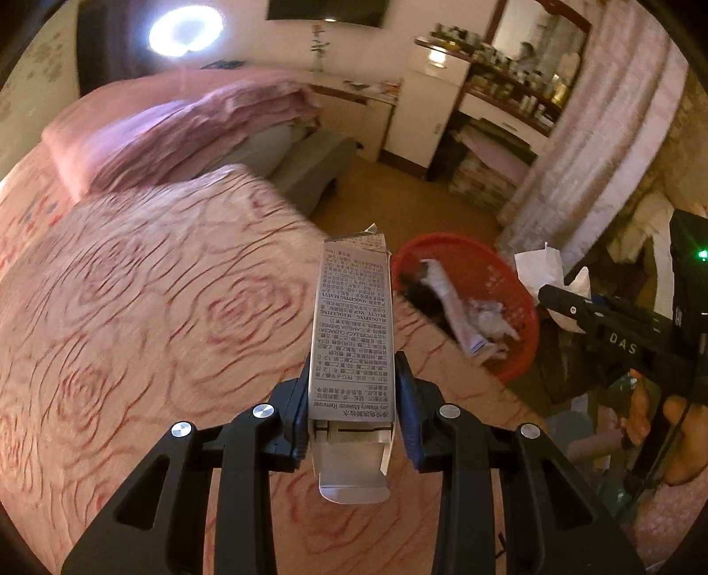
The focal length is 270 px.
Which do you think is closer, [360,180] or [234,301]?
[234,301]

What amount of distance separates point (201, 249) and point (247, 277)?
0.180ft

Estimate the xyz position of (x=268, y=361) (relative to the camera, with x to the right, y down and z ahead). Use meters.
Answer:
(-0.055, 0.043, 0.167)

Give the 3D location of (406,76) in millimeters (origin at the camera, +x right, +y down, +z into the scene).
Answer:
(265, -1082, 1018)

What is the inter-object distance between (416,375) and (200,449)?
0.150 m

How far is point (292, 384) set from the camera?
0.092m

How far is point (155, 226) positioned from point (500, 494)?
0.372 meters

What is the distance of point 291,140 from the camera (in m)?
0.833

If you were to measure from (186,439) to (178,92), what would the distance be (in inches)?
40.74

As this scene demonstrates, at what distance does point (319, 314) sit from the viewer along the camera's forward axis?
0.103 metres

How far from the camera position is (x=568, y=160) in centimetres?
64.3

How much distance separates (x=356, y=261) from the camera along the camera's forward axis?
0.393ft

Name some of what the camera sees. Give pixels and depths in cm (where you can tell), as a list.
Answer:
- wide bed (146,309): 16.4 cm
- round red plastic basket (522,292)

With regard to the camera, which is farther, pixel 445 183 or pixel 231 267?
pixel 445 183

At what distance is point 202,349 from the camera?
161mm

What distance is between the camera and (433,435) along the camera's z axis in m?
0.070

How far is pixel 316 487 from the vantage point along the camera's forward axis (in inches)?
5.05

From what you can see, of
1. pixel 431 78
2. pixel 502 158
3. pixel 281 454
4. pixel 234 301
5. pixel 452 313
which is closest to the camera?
pixel 281 454
